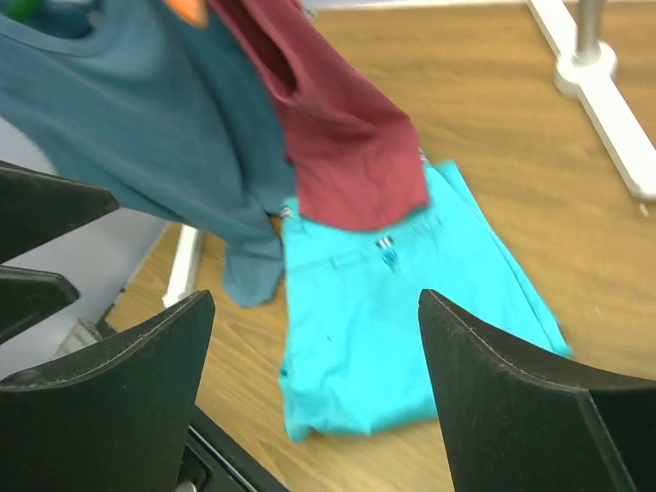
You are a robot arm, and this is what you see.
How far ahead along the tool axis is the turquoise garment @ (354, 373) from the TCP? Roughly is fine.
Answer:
Around 83 mm to go.
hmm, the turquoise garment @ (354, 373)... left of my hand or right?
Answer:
I'd say right.
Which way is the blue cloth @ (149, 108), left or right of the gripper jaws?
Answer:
Left, judging by the image.
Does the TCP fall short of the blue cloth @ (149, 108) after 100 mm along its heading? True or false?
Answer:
true
